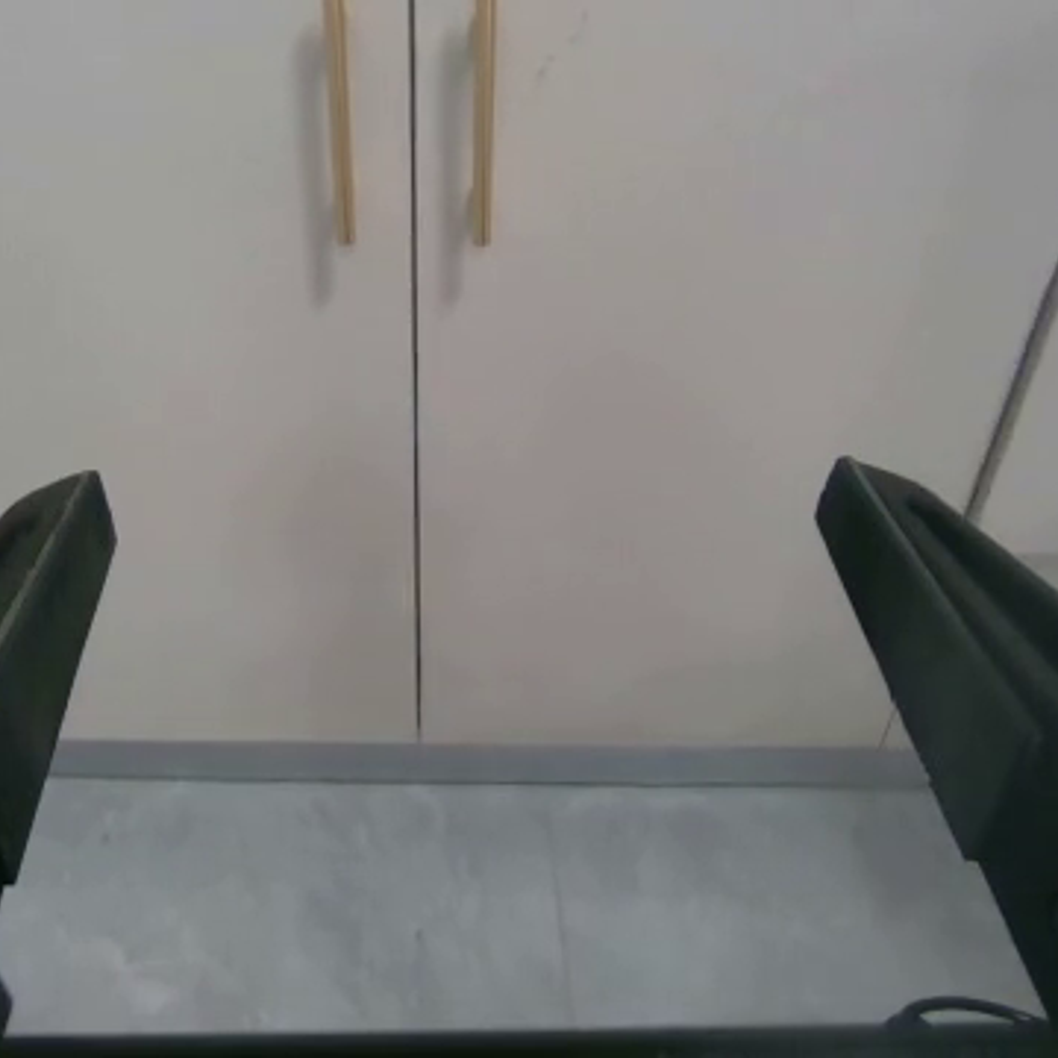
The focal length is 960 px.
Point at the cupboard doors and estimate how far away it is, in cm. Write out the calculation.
Location: (639, 354)
Edges: (421, 373), (1006, 373)
Span in pixels = 1006 - 421 = 585 px
Real span ≈ 39.9 cm
Distance = focal length × real span / span in pixels = 960 × 39.9 / 585 = 65.5 cm
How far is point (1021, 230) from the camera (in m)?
0.592
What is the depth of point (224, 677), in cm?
84.8
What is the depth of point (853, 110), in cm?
55.2
